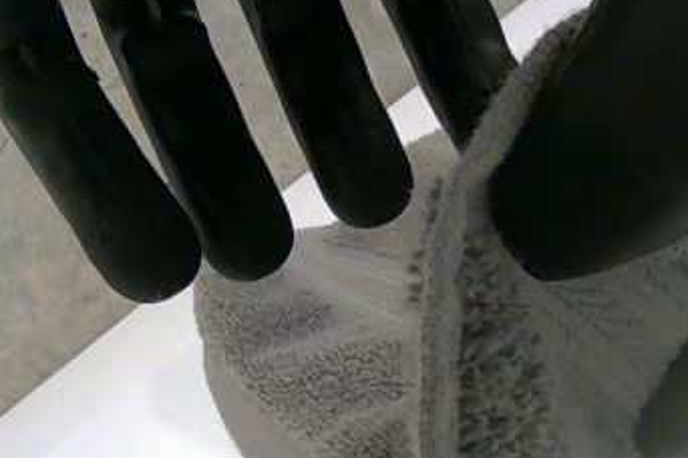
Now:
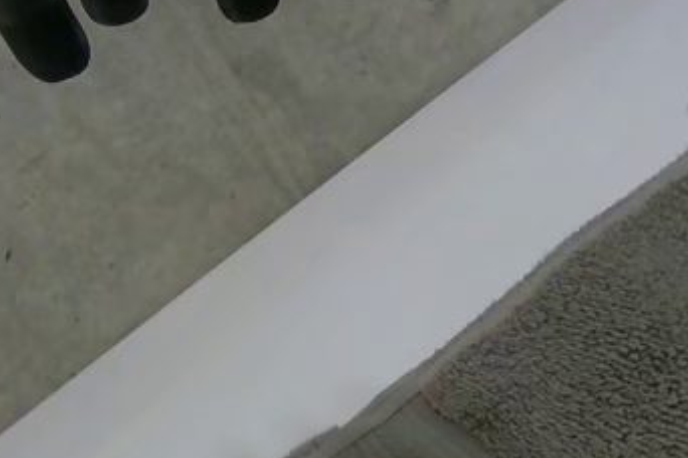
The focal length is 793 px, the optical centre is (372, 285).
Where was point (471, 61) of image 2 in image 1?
out of view
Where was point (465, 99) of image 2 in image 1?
[535, 12]
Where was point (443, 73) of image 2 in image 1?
out of view
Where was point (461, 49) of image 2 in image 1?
out of view
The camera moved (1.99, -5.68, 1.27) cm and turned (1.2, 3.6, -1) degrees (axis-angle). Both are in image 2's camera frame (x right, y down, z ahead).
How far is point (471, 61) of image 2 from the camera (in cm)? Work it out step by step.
Match in image 1: out of view, so can't triangulate
Depth by eye: about 72.5 cm
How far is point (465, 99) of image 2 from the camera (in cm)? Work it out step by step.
Match in image 1: (535, 12)
Lens distortion: small
Corrected for the turn = (535, 12) rotated by (-1.2, -3.6, 1) degrees = (487, 36)
Shift in y = 36 - 99 = -63 px
Pixels from centre = 36 - 285 = -249 px
Depth = (focal length * move down - pixels from centre * move ahead) / shift = (793 * (-5.68) - (-249) * 1.27) / (-63) = (-4504.24 - (-316.23)) / (-63) = -4188.01 / (-63) = 66.5 cm
